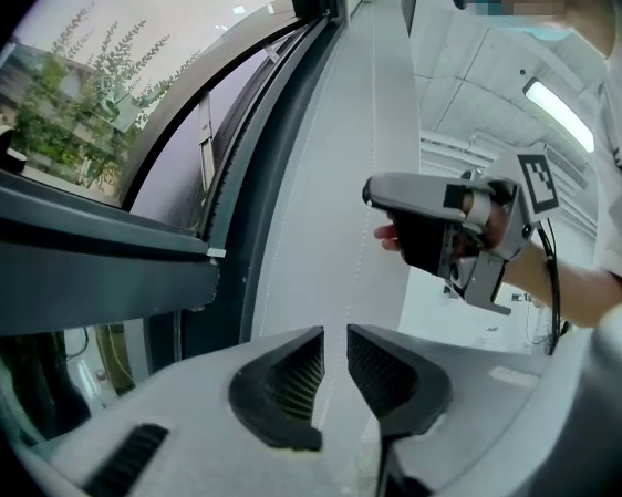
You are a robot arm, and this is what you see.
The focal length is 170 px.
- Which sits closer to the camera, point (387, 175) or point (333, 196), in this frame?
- point (387, 175)
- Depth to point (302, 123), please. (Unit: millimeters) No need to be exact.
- 287 millimetres
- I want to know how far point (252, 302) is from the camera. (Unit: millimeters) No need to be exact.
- 256 millimetres
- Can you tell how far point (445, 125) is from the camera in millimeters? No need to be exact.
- 1312 millimetres
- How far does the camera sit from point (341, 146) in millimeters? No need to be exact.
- 270 millimetres
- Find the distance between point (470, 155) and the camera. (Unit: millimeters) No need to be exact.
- 1227 millimetres
